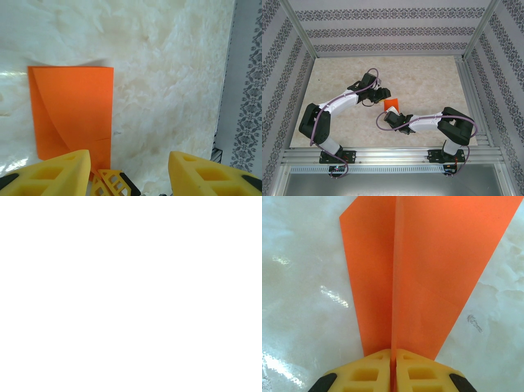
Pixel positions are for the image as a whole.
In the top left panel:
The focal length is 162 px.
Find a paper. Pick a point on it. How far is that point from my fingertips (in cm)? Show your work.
Where the fingertips would meet: at (129, 157), depth ~ 9.4 cm
Paper: at (73, 106), depth ~ 18.9 cm
Ahead = object depth - fingertip depth = 18.9 - 9.4 = 9.5 cm
Right of the fingertips ~ -6.5 cm
Down from the fingertips ~ -2.6 cm
Straight-line distance = sqrt(ahead**2 + right**2 + down**2) = sqrt(9.5**2 + (-6.5)**2 + (-2.6)**2) = 11.8 cm
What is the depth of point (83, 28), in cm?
18.1
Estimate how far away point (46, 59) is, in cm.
16.2
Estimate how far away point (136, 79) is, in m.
0.25
